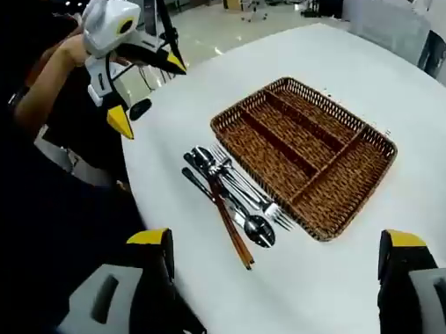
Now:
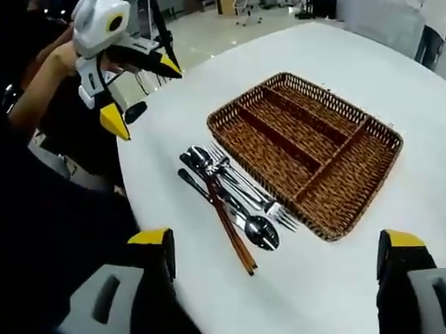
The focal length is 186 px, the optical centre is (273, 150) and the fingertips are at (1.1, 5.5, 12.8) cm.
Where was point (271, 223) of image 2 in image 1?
[268, 222]
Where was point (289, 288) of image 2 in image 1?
[284, 285]
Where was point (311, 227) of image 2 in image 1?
[305, 227]
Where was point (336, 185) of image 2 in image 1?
[331, 189]
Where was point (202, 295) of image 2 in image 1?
[202, 287]
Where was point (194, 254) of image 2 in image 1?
[196, 248]
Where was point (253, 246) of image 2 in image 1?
[250, 243]
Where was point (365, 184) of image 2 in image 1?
[358, 189]
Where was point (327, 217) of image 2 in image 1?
[321, 219]
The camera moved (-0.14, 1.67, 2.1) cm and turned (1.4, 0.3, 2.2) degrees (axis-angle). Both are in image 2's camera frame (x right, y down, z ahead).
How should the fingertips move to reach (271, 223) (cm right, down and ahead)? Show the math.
In image 1: (268, 222)
Lens distortion: small
Without the rotation = (268, 222) rotated by (-1.4, -0.3, -2.2) degrees = (270, 227)
Shift in y = 227 - 223 = 4 px, too small to triangulate
Estimated depth: about 28.9 cm
Right of the camera: about -0.4 cm
Down from the camera: about 12.0 cm
Offset = (right, down, depth) - fingertips = (-0.4, 12.0, 28.9) - (1.1, 5.5, 12.8) = (-1.5, 6.5, 16.1) cm
Between the fingers? no
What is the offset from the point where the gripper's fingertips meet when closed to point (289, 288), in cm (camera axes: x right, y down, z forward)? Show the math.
In image 1: (284, 285)
Lens distortion: too large to triangulate
Estimated depth: about 22.6 cm
Right of the camera: about 2.4 cm
Down from the camera: about 21.2 cm
Offset = (right, down, depth) - fingertips = (2.4, 21.2, 22.6) - (1.1, 5.5, 12.8) = (1.3, 15.7, 9.8) cm
Between the fingers? no
